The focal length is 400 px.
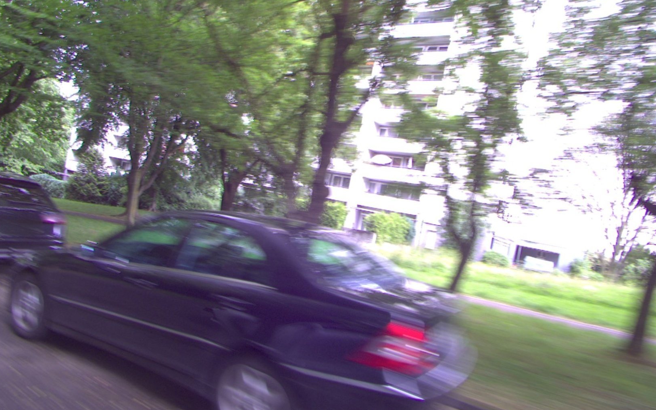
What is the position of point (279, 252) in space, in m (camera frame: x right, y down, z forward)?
(-0.32, 0.31, 2.69)

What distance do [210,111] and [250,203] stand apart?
420 inches

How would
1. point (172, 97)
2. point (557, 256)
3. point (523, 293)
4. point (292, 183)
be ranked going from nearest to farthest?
point (292, 183), point (172, 97), point (523, 293), point (557, 256)

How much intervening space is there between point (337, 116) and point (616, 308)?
35.3 feet

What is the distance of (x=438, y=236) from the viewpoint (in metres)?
28.4

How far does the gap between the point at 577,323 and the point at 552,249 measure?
36142 millimetres

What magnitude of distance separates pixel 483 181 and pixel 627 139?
7.73ft

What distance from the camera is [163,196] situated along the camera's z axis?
3366 centimetres

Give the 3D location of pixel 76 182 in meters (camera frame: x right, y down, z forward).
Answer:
(-21.79, -1.87, 36.00)

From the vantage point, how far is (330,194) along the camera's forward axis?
5.74 m

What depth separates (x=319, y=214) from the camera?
5678mm

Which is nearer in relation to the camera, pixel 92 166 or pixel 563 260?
pixel 92 166

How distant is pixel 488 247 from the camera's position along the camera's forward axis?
104 ft

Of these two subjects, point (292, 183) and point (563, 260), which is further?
point (563, 260)

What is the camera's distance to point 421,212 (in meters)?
34.3

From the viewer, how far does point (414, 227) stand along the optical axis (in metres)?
33.3

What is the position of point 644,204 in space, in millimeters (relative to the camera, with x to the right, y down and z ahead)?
(4849, -9, 5831)

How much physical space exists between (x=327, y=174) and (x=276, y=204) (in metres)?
12.5

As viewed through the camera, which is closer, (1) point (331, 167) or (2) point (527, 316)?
(1) point (331, 167)

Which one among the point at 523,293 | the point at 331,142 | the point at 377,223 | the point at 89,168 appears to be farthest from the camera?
the point at 89,168

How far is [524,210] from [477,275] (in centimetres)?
864

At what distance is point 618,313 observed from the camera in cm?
1065

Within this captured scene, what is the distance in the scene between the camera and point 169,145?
28.8 metres
